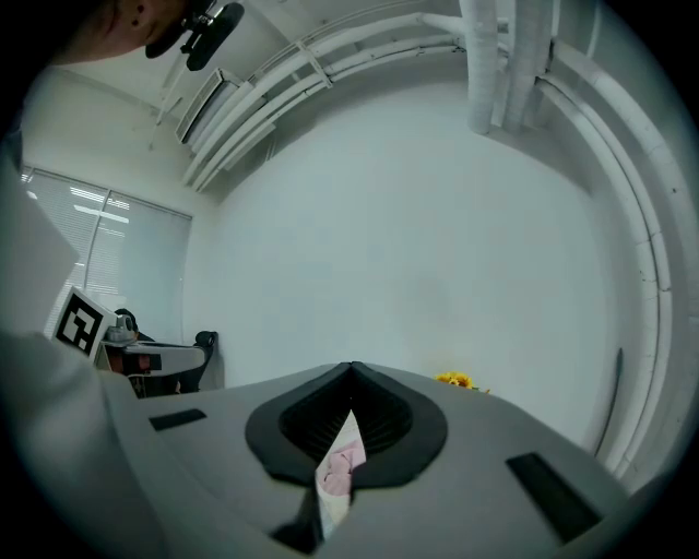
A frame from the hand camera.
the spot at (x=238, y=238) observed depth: 1.295 m.
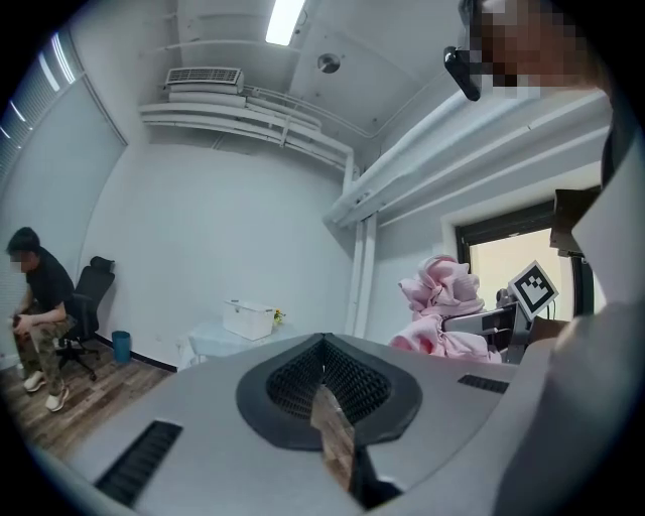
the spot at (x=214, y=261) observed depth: 1.331 m.
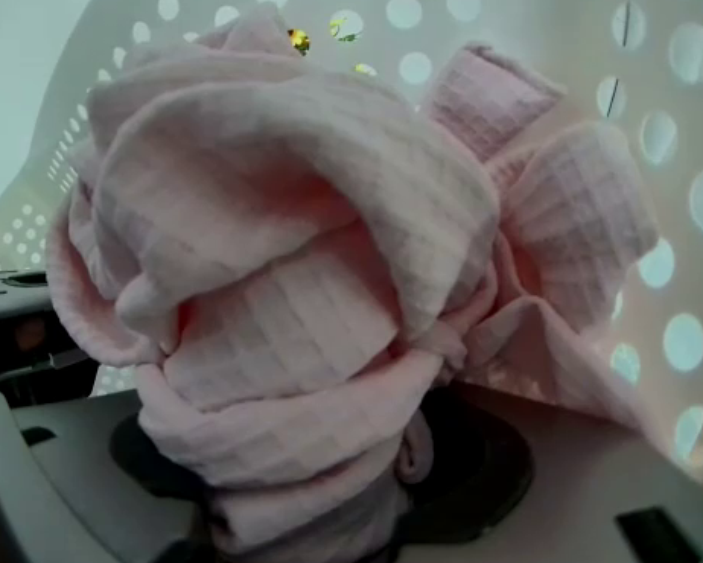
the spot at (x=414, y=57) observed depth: 0.355 m.
